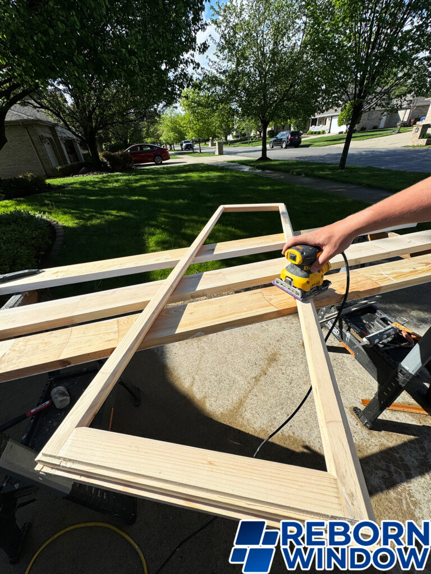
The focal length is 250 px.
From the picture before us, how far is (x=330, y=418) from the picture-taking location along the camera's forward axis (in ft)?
3.42

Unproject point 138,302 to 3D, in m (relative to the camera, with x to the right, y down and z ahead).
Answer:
(-0.57, 0.12, 1.85)

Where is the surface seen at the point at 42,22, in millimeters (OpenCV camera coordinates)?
(-2991, -4581, 4309)

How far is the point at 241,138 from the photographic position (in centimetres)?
6556

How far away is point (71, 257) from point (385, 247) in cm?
508

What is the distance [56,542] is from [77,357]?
1.35m

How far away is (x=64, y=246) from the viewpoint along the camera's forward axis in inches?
208

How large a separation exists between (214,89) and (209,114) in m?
2.16

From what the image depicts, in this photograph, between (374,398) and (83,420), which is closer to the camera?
(83,420)

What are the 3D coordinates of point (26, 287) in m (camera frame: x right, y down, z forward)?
(-1.79, 0.01, 2.35)

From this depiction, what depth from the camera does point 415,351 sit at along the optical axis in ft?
5.39

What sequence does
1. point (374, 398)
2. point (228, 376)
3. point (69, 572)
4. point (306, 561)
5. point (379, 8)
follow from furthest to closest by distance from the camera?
1. point (379, 8)
2. point (228, 376)
3. point (374, 398)
4. point (69, 572)
5. point (306, 561)

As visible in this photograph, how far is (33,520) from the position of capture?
176cm

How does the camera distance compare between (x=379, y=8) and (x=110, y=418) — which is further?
(x=379, y=8)

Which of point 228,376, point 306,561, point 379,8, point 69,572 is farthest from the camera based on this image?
point 379,8

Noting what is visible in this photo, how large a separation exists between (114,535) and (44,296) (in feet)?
10.5

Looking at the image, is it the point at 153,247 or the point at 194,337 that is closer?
the point at 194,337

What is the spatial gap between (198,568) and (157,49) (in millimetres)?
9436

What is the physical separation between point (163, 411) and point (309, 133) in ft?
187

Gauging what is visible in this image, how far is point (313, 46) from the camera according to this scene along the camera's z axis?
941cm

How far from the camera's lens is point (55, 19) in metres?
4.45

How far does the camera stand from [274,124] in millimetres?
16547

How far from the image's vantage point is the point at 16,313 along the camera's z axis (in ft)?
5.91
